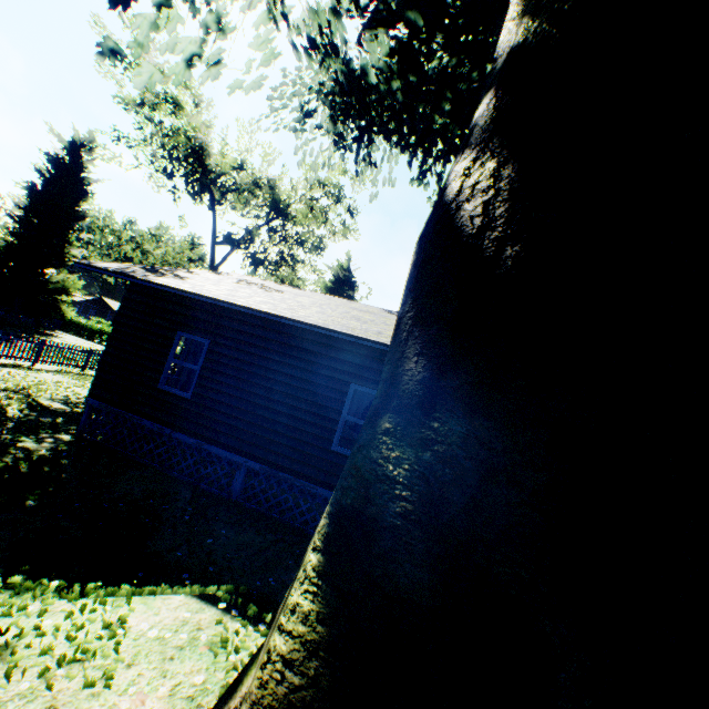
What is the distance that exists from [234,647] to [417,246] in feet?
14.2

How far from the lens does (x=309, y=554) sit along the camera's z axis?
143 centimetres

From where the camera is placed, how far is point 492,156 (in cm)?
165

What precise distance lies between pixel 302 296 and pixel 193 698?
10346mm

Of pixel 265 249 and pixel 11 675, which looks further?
pixel 265 249

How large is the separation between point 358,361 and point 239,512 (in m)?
4.32

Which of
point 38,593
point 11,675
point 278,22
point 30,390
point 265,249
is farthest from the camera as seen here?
point 265,249

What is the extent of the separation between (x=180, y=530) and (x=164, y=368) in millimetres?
4463

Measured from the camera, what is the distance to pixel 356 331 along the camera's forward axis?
7.53m

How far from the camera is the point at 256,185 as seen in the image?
25.4 meters

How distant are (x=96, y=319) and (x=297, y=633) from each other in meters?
77.2

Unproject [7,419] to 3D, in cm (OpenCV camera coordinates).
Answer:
(-905, 169, 924)

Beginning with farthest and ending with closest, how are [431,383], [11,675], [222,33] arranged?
[222,33] > [11,675] > [431,383]

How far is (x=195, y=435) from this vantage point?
8961 mm

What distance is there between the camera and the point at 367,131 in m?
10.2

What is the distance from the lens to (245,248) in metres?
24.5

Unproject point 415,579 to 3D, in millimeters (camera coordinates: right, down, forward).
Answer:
(202, 740, 1163)

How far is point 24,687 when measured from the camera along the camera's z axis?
2713mm

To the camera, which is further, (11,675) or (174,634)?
(174,634)

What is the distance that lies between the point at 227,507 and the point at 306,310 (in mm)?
4990

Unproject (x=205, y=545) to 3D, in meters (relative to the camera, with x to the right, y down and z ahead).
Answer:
(-2.66, 3.41, 6.32)

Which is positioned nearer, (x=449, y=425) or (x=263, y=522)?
(x=449, y=425)

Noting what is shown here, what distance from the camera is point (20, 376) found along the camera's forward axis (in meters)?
14.3
